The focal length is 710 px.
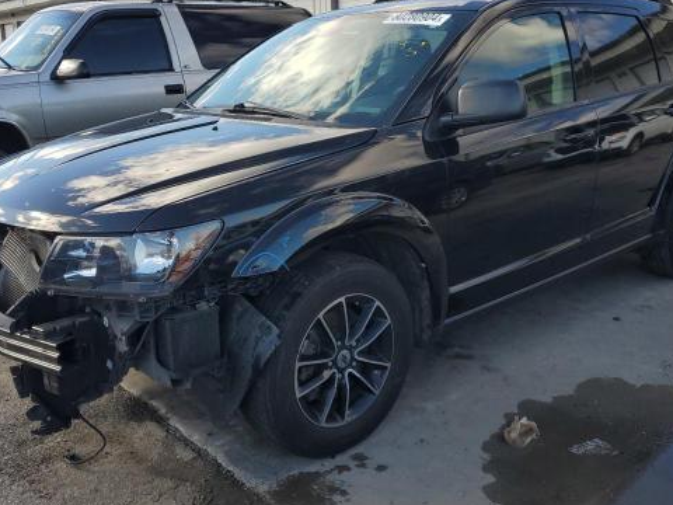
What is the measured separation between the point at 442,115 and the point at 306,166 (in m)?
0.74

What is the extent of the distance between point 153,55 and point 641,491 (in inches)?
220

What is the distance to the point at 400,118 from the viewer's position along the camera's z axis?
302 cm

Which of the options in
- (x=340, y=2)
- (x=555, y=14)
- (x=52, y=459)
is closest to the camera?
(x=52, y=459)

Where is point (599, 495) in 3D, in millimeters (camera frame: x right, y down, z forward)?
(992, 916, 2682)

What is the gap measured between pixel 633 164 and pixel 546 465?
2086 mm

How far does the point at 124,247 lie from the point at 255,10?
5.39 m

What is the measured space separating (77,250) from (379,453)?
1.47 m

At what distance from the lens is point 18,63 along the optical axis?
20.7ft

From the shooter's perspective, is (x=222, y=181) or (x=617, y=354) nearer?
(x=222, y=181)

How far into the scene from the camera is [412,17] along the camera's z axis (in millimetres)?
3497

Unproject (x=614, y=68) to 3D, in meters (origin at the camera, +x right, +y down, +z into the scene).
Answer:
(1.63, -1.08, 4.04)

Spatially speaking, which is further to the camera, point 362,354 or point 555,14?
point 555,14

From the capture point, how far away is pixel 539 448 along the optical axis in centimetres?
300

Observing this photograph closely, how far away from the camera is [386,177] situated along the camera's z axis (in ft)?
9.53

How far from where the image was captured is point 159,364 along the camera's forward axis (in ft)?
8.19

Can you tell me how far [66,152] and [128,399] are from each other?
3.99 ft

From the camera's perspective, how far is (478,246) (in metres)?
3.35

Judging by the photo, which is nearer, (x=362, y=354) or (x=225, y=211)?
(x=225, y=211)

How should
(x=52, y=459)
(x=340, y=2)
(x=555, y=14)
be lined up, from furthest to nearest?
(x=340, y=2) → (x=555, y=14) → (x=52, y=459)

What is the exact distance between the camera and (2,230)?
301 cm

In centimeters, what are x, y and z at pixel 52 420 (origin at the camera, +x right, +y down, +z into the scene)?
(-103, 61, 262)

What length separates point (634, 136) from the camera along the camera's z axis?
161 inches
